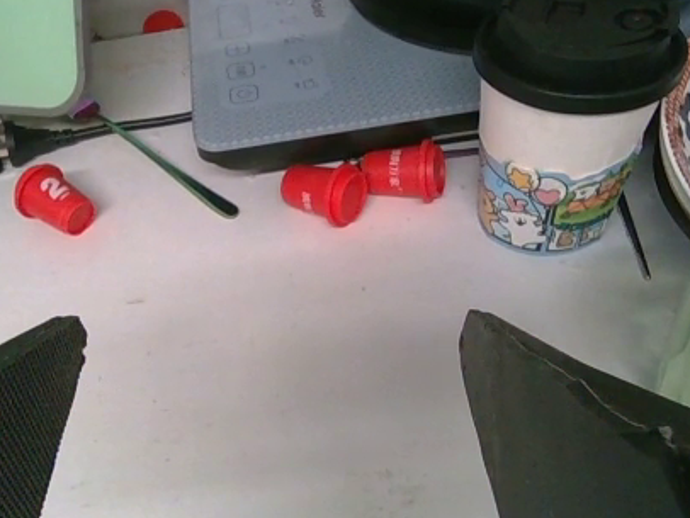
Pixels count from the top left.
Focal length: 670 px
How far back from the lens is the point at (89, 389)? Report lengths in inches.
About 12.7 inches

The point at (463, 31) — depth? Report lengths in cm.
About 41.4 centimetres

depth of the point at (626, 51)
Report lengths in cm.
About 28.0 centimetres

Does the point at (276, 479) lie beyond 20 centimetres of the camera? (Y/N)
Y

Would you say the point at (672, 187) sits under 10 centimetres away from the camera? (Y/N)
N

